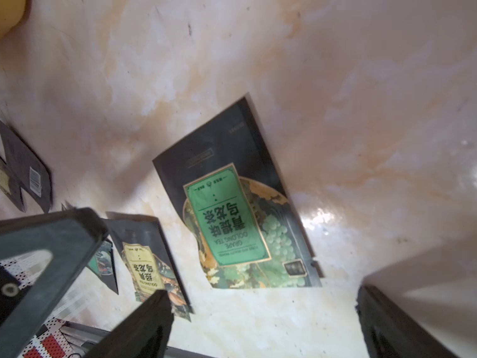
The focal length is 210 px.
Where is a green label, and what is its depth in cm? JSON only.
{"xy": [216, 196], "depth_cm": 11.8}
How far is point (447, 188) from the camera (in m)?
0.07
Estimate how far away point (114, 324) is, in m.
0.30
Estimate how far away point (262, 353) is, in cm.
14.9
